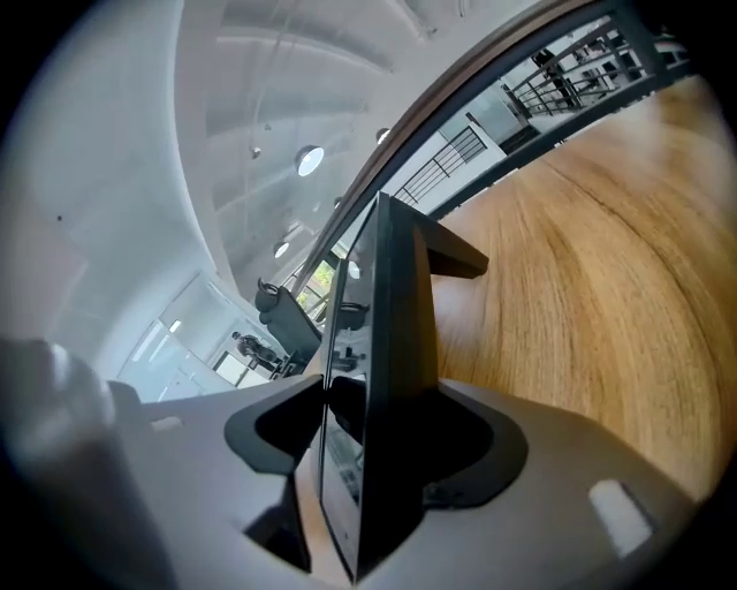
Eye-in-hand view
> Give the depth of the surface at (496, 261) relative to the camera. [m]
0.153 meters.
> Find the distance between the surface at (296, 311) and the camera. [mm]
1036 millimeters.
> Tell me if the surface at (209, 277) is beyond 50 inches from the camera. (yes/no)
Yes.
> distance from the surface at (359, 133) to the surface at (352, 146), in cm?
53.2 centimeters.
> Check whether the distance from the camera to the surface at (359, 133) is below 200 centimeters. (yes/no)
No.
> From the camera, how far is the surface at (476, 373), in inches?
4.0 inches.
